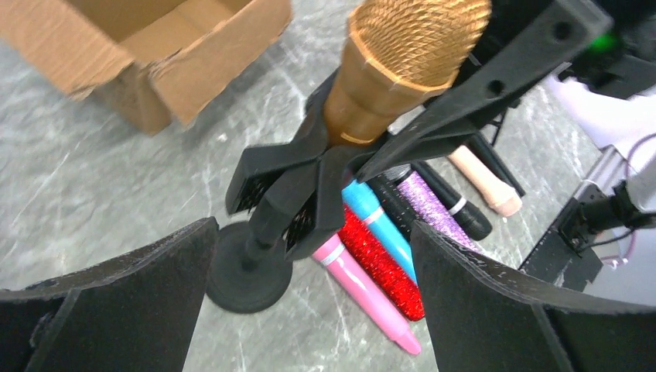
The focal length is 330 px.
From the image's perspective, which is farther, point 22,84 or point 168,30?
point 168,30

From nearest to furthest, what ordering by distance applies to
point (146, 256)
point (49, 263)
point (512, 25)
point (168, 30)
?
point (146, 256) → point (512, 25) → point (49, 263) → point (168, 30)

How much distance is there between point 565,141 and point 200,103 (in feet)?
2.639

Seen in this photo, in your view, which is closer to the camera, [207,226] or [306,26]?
[207,226]

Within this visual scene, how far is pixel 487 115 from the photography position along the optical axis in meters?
0.185

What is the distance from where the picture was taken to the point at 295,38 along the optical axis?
1.873ft

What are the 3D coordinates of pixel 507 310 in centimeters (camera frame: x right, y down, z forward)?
(3.8, 2.6, 7.0)

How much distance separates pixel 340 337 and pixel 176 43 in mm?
466

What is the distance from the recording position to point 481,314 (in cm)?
8.1

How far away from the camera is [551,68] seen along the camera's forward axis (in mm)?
147

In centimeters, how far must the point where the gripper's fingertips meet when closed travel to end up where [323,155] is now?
4.4

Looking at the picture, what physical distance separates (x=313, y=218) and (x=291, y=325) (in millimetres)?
286

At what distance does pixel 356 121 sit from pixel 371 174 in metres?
0.036

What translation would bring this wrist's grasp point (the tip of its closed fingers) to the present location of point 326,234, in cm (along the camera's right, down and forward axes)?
(0.6, 0.5, 1.4)

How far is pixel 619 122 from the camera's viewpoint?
80.7 centimetres

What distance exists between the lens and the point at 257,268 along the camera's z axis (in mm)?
399

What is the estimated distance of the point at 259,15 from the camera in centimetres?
40.2

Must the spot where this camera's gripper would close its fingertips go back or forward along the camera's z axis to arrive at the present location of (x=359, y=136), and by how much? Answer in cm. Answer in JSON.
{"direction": "forward", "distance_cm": 2.9}

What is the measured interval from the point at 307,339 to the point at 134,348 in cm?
35.1

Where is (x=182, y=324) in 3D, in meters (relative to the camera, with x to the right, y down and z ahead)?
(-0.050, 0.047, 0.114)

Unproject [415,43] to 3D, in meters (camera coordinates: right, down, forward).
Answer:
(0.035, -0.057, 0.132)

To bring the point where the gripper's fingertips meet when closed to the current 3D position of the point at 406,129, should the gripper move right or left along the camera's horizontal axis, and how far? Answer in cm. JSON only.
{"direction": "right", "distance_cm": 4.8}

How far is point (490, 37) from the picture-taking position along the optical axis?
17.4 cm

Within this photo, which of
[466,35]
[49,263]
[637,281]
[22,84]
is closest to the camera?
[466,35]

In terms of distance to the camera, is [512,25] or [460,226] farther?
[460,226]

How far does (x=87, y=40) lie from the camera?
0.978 ft

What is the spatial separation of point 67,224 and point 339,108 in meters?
0.351
